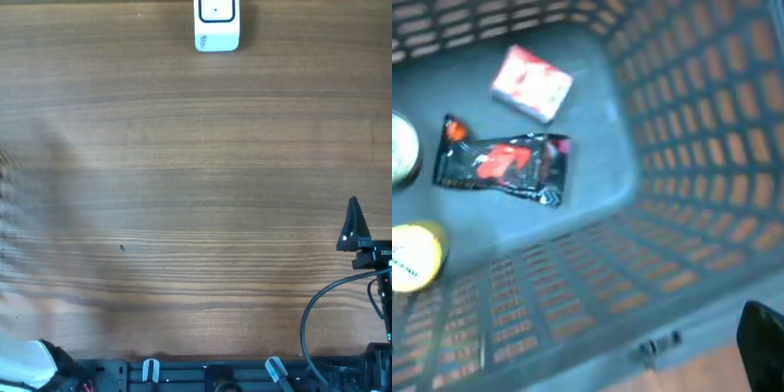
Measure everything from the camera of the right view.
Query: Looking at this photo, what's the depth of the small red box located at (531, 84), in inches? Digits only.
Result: 14.8
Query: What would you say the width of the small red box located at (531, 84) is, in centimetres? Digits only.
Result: 7.4
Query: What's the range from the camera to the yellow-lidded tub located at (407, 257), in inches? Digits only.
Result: 11.9
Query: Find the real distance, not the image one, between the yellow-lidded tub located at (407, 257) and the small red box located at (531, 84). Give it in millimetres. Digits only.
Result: 212
